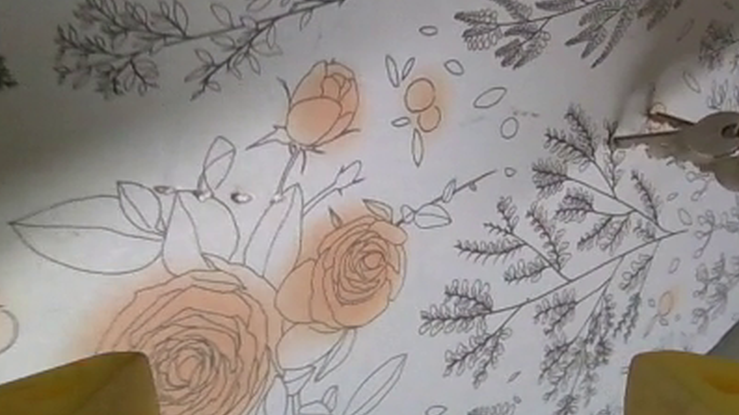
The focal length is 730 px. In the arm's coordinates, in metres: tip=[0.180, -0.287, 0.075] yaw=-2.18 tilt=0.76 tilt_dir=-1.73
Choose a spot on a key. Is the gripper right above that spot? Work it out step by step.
Key: at (698, 134)
Going straight down, the gripper lands at: (213, 260)
Gap right in the picture ≈ 0.134 m
Gap up in the picture ≈ 0.011 m
Picture right, in the arm's axes = (cos(yaw), sin(yaw)) = (cos(-2.18), sin(-2.18)) = (-0.572, -0.820)
Picture up, in the arm's axes = (-sin(yaw), cos(yaw)) = (0.820, -0.572)
Move = gap right · picture right + gap up · picture up = 0.134 · (-0.572, -0.820) + 0.011 · (0.820, -0.572) = (-0.068, -0.116) m
New position = tip + move = (0.180, -0.287) + (-0.068, -0.116) = (0.112, -0.403) m
Length of the move = √((-0.068)² + (-0.116)²) = 0.134 m
Lined up (within 0.02 m)? 0.134 ≥ 0.02, so no
